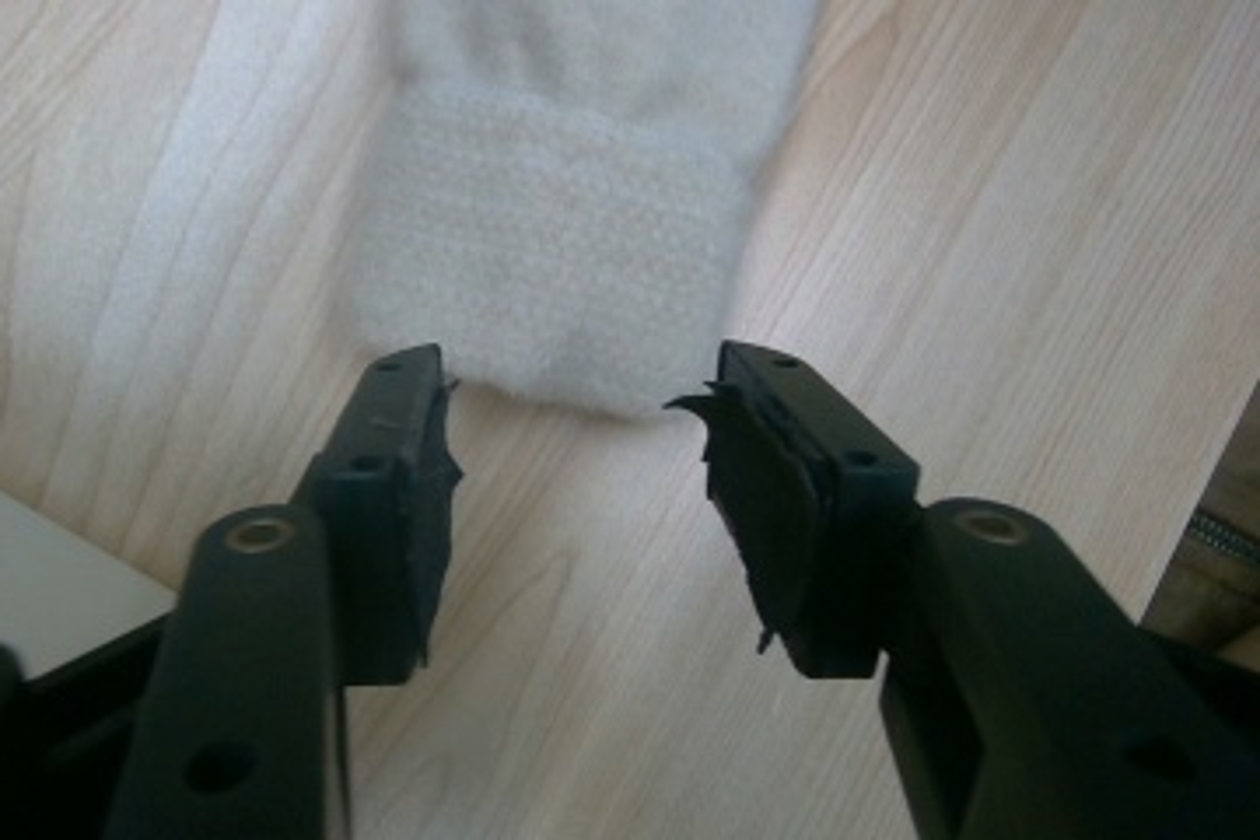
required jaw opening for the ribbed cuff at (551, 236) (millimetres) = 78
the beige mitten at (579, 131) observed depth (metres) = 0.16
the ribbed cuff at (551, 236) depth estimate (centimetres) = 16
